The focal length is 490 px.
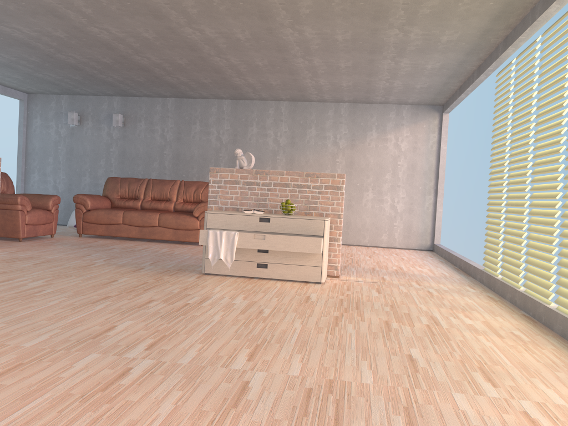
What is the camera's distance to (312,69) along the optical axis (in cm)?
643

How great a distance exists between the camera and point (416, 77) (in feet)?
21.4

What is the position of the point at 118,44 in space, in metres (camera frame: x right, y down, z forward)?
(-1.95, -1.98, 5.80)

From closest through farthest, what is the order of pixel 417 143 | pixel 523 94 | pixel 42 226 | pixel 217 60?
pixel 523 94 < pixel 217 60 < pixel 42 226 < pixel 417 143

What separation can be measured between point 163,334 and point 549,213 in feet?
9.18

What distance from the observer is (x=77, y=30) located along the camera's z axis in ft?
17.5

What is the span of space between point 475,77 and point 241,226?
3.56m

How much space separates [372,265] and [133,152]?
5.22 m

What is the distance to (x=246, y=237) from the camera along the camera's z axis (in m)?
4.43

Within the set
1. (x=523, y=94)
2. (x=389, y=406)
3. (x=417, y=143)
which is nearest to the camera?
(x=389, y=406)

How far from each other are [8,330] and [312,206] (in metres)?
3.04

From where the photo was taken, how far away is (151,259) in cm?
552

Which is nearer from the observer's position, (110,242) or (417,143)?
(110,242)

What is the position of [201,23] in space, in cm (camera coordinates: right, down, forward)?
(-82, -189, 489)

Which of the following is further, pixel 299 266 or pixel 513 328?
pixel 299 266

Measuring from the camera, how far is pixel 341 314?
341 centimetres

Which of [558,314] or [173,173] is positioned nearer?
[558,314]

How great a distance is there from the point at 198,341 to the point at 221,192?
2692 mm

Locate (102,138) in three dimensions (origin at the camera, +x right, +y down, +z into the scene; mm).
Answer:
(-3398, -1385, 9201)

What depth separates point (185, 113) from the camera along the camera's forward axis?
8956 mm

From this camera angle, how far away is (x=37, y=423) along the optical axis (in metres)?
1.63

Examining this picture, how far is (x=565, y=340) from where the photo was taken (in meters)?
3.07

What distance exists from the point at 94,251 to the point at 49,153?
4357 mm
